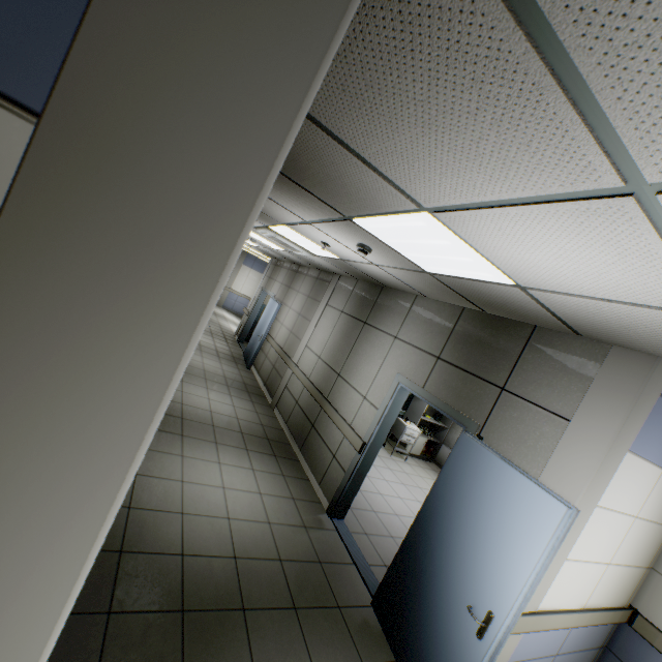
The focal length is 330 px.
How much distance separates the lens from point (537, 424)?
2857 millimetres

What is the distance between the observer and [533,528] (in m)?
2.44

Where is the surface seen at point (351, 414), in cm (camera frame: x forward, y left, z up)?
(502, -31, -126)

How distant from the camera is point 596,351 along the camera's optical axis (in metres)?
2.71

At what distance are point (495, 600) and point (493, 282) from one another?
7.81ft

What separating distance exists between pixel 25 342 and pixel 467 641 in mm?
3433

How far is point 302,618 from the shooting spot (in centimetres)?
293

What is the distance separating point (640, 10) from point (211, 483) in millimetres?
4682

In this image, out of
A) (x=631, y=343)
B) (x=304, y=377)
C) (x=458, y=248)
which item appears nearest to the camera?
(x=458, y=248)

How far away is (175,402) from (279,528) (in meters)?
2.82

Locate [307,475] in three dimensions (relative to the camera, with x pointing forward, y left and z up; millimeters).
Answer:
(5309, 373, -2314)

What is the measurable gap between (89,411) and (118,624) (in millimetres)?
2733

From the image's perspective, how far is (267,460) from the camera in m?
5.16

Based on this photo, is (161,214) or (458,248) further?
(458,248)

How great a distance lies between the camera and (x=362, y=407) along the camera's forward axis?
191 inches

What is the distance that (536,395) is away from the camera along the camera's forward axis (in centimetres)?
295

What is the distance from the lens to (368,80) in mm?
1108

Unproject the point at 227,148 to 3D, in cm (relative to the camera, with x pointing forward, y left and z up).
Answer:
(52, 16, 29)

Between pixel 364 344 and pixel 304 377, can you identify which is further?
pixel 304 377

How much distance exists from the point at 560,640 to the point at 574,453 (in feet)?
6.56

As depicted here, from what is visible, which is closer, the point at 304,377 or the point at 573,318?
the point at 573,318

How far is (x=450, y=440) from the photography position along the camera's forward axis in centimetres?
916

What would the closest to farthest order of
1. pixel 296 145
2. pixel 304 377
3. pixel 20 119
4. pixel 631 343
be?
pixel 20 119
pixel 296 145
pixel 631 343
pixel 304 377
